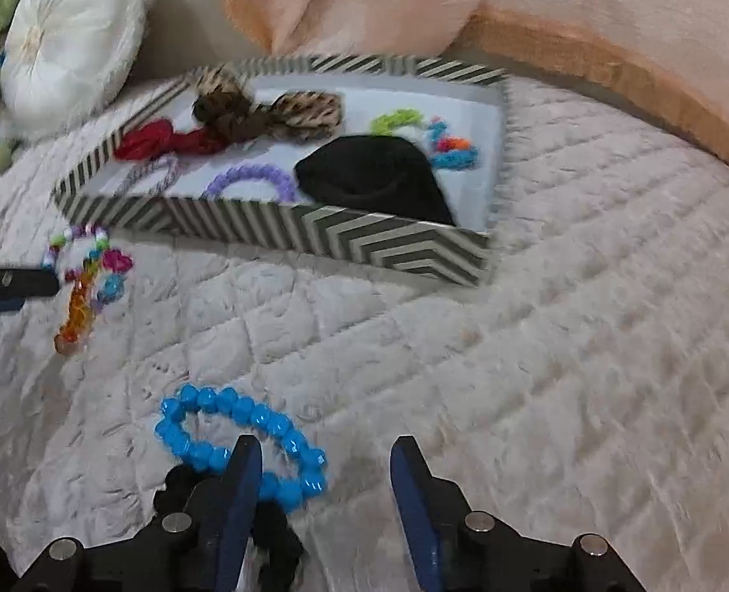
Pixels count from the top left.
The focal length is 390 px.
The spot at column 158, row 234 has a depth from the camera of 9 in.
Of the spot at column 302, row 499 and the spot at column 481, row 162, the one nearer the lens is the spot at column 302, row 499.
In this image, the depth of the spot at column 177, row 281 is roughly 8 in.
The spot at column 112, row 464 lies at roughly 5 in from the camera.
Of the spot at column 220, row 444 and the spot at column 482, row 562, the more distant from the viewpoint is the spot at column 220, row 444.
